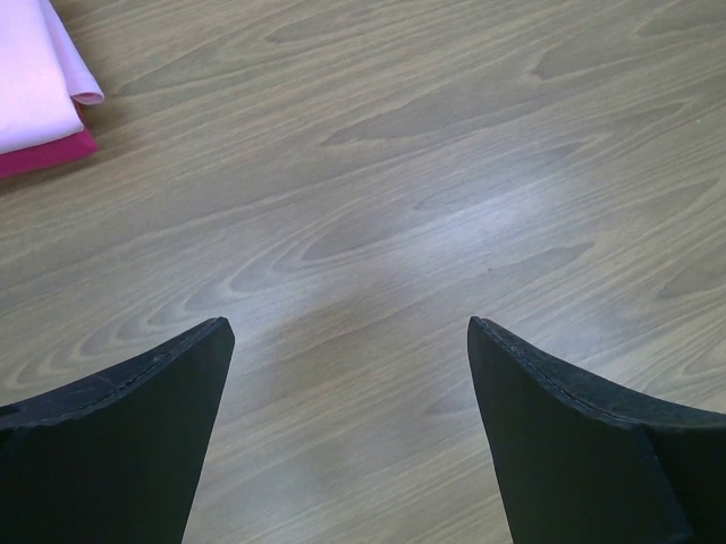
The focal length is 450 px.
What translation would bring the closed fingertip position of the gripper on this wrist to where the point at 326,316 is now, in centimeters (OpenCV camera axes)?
(-2.4, 1.2, 18.3)

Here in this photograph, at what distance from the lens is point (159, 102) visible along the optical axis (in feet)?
1.08

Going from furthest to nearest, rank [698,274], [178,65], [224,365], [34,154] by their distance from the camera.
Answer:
[698,274] → [178,65] → [34,154] → [224,365]

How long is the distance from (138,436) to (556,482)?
0.274ft

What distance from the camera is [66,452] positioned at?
0.227 ft

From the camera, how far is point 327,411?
0.33 metres

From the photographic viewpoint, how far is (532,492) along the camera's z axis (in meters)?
0.10

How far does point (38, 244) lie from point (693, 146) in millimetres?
530

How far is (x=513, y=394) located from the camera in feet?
0.35

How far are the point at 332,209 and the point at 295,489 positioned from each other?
0.21 m

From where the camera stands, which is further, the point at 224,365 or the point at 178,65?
the point at 178,65

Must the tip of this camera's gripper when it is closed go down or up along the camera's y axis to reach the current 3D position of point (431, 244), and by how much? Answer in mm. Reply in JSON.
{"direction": "up", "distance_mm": 43}

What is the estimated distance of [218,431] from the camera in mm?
316

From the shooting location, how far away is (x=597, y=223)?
365 mm

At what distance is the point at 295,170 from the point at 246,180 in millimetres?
37

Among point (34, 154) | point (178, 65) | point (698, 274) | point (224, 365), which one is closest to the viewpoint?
point (224, 365)

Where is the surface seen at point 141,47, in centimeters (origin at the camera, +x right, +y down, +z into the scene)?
(-17.0, -17.4, 33.1)

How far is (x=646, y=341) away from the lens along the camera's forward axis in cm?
36.2

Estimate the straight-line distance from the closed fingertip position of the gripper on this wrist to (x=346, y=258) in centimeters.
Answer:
19.1

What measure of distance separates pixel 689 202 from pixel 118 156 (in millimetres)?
463

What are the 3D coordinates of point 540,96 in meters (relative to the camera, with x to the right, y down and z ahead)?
(0.146, -0.152, 0.368)

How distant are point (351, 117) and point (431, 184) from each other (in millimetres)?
82

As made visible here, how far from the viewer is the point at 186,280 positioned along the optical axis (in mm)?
321

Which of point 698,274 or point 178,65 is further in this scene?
point 698,274

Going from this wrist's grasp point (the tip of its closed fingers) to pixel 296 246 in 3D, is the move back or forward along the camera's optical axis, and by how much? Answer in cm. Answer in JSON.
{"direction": "forward", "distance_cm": 18.4}

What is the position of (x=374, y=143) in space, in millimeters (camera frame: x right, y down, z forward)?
(7, -106, 348)
